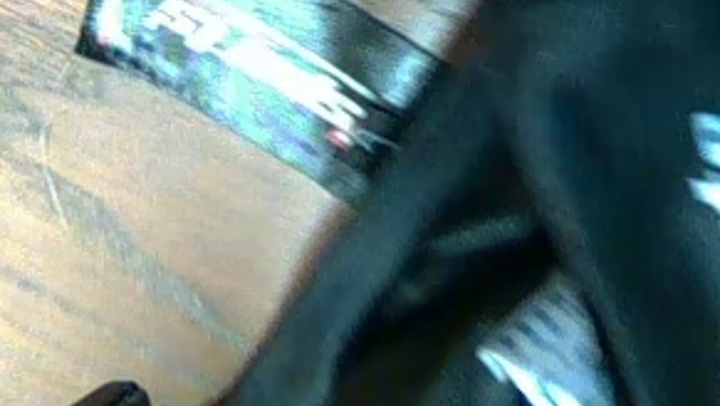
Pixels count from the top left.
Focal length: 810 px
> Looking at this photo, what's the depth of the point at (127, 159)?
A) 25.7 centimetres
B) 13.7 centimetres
B) 13.7 centimetres
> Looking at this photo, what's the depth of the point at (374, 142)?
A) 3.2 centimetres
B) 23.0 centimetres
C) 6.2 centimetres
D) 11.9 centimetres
D) 11.9 centimetres
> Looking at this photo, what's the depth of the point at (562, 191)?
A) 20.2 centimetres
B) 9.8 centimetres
B) 9.8 centimetres
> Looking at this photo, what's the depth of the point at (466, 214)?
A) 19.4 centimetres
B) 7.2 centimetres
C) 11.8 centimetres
C) 11.8 centimetres
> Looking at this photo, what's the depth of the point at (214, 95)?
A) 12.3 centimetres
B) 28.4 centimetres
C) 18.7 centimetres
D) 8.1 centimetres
A) 12.3 centimetres
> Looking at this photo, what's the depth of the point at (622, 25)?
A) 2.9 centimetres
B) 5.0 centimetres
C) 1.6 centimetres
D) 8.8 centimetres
D) 8.8 centimetres
